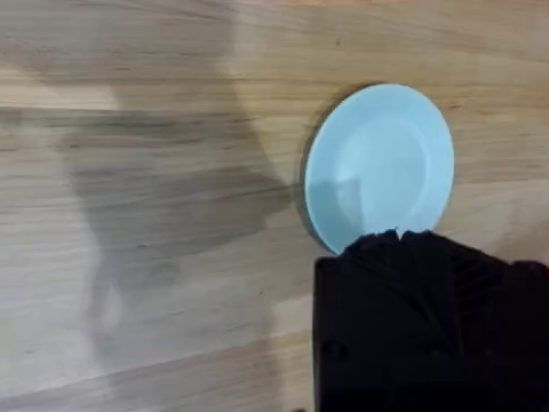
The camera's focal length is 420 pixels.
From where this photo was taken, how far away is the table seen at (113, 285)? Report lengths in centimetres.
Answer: Approximately 21.8 centimeters.
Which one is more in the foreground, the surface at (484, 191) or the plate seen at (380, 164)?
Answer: The closer one is the plate seen at (380, 164).
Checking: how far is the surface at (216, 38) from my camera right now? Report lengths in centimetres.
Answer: 21.1 centimeters.
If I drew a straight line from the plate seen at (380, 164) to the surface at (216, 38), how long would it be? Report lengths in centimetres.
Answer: Close to 12.2 centimeters.
